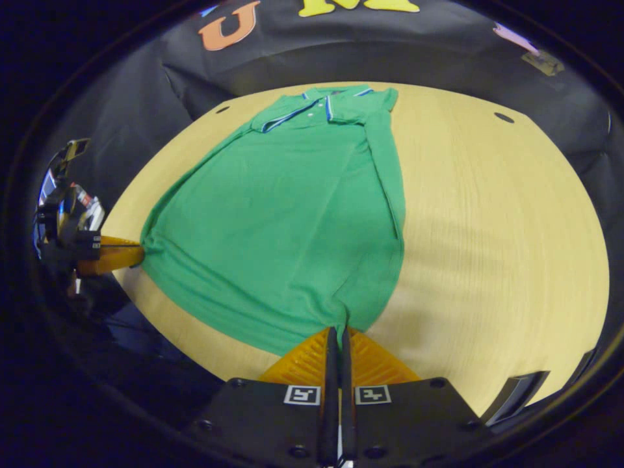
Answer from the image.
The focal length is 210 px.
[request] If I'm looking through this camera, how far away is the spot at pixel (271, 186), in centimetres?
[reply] About 24.3 centimetres
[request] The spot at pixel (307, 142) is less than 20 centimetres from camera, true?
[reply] Nope
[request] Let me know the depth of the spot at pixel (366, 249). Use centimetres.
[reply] About 16.9 centimetres
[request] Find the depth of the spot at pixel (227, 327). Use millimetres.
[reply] About 163 millimetres
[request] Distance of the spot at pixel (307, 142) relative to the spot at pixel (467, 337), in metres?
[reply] About 0.324 metres
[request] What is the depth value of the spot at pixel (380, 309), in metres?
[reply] About 0.140 metres
